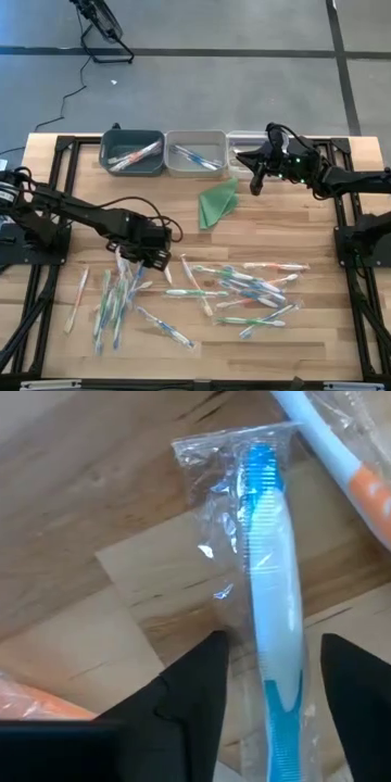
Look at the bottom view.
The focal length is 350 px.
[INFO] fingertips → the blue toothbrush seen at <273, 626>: 2.4cm
